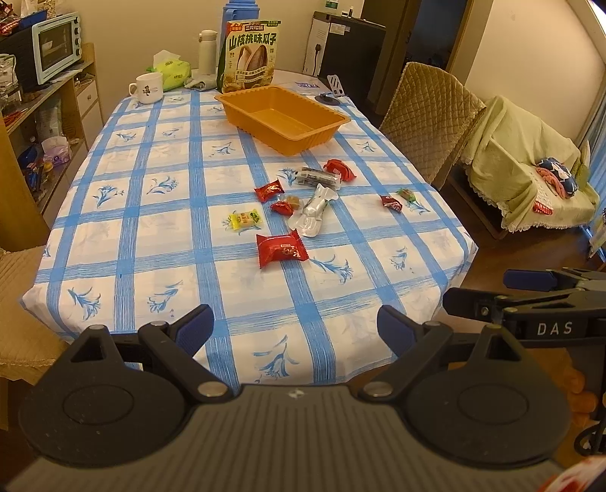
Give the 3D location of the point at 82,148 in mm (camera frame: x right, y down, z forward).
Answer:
(-1081, -463, 1080)

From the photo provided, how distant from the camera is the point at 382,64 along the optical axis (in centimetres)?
258.3

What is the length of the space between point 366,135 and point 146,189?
0.58 m

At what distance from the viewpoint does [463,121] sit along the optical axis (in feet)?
2.81

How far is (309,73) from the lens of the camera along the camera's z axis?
52.59 inches

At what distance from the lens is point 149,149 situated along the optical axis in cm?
54.1

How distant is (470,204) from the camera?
195.9 cm

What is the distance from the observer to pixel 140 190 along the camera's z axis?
450 mm

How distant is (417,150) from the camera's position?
3.578 ft

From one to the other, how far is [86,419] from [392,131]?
137.7 cm

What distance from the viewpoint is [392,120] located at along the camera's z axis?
1183 millimetres

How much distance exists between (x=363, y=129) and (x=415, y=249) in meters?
0.45

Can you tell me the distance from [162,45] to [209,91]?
79.6 centimetres

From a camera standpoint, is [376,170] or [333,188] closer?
[333,188]

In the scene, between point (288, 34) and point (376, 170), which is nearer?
point (376, 170)

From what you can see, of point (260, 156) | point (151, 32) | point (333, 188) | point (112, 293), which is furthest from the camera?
point (151, 32)

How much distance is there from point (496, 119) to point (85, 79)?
2.72 m

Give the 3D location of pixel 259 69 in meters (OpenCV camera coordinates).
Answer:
(-0.117, -0.554, 0.797)

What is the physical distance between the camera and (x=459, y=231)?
1.706ft

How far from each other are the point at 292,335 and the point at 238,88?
79.2 centimetres

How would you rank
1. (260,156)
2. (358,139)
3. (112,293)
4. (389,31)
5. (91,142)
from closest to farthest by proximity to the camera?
1. (112,293)
2. (260,156)
3. (358,139)
4. (91,142)
5. (389,31)

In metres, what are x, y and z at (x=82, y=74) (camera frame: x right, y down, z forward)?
(-1.147, -0.890, 0.991)

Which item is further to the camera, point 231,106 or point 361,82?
point 361,82
